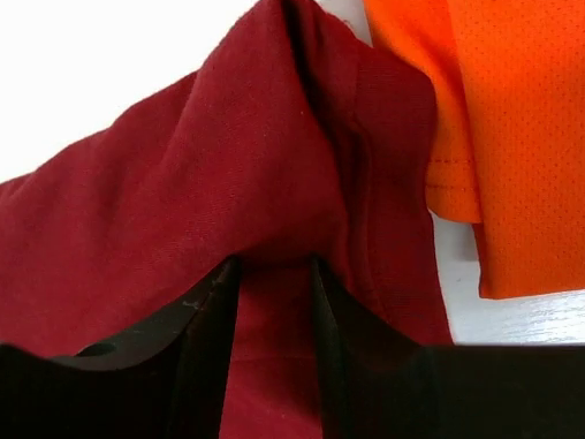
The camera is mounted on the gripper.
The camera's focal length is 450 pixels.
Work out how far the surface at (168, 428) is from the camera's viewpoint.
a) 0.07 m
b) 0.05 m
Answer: a) 0.07 m
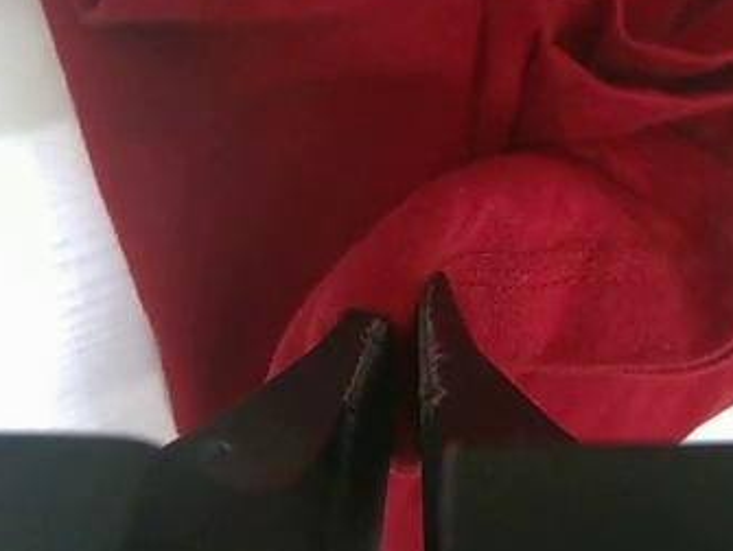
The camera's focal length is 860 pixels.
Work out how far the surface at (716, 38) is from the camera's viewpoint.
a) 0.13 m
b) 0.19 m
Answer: b) 0.19 m
